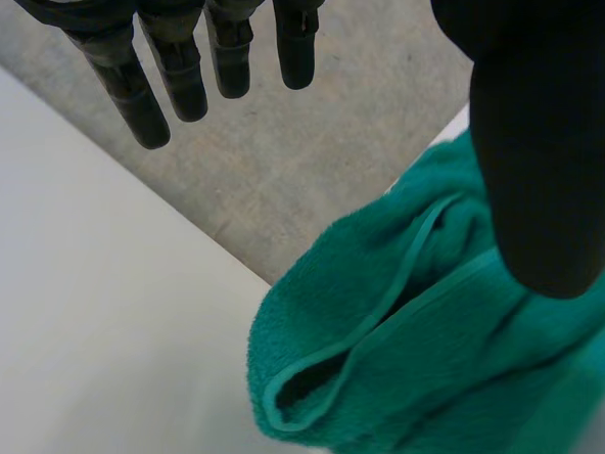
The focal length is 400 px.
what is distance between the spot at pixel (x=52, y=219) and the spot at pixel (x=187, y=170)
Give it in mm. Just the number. 207
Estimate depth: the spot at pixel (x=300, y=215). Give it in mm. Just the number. 563
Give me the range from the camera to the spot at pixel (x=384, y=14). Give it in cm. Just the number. 51.2
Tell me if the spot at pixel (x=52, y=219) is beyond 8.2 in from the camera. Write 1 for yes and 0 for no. 1
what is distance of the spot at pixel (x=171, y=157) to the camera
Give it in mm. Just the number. 528
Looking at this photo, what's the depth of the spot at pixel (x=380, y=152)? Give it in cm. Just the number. 55.3
